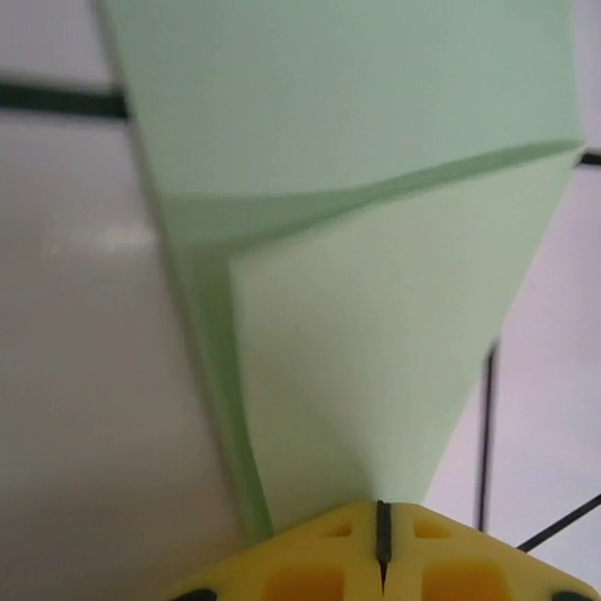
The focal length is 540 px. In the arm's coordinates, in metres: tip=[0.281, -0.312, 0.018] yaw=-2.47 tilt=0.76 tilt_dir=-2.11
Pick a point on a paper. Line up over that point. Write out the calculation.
Paper: pixel (353, 275)
Going straight down, the gripper lands at: (350, 508)
Gap right in the image: about 0.001 m
Gap up in the image: about 0.043 m
Image right, in the arm's axes = (cos(yaw), sin(yaw)) = (cos(-2.47), sin(-2.47)) = (-0.783, -0.622)
Image up, in the arm's axes = (-sin(yaw), cos(yaw)) = (0.622, -0.783)
Move = gap right * image right + gap up * image up = 0.001 * (-0.783, -0.622) + 0.043 * (0.622, -0.783) = (0.026, -0.034) m
New position = tip + move = (0.281, -0.312) + (0.026, -0.034) = (0.307, -0.346) m
Length of the move = sqrt(0.026^2 + (-0.034)^2) = 0.043 m
Already lined up (within 0.02 m)? 0.043 >= 0.02, so no
